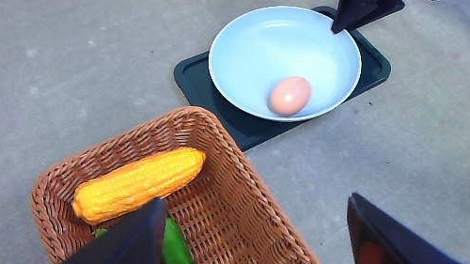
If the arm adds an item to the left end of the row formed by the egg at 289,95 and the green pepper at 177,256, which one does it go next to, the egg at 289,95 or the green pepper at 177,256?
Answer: the green pepper
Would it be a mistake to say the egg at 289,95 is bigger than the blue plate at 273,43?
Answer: yes
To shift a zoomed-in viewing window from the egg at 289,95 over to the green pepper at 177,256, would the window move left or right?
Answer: left
